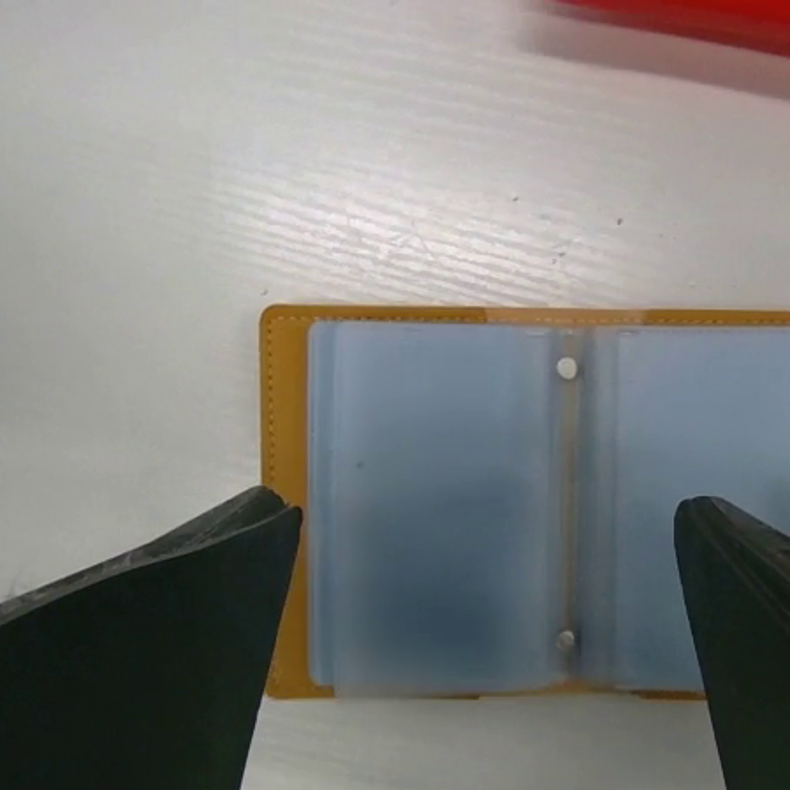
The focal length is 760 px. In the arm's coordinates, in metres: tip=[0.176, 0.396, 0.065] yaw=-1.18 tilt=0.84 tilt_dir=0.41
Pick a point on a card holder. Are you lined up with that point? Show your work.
Card holder: pixel (493, 440)
Spot straight below the gripper: (488, 481)
Offset right in the image ≈ 0.001 m
Offset up in the image ≈ 0.011 m
Image right, in the arm's axes = (cos(yaw), sin(yaw)) = (cos(-1.18), sin(-1.18)) = (0.381, -0.925)
Image up, in the arm's axes = (-sin(yaw), cos(yaw)) = (0.925, 0.381)
Move = offset right × image right + offset up × image up = 0.001 × (0.381, -0.925) + 0.011 × (0.925, 0.381) = (0.011, 0.003) m
New position = tip + move = (0.176, 0.396) + (0.011, 0.003) = (0.187, 0.399) m
Length of the move = √(0.011² + 0.003²) = 0.011 m
Lined up (within 0.02 m)? 0.011 < 0.02, so yes
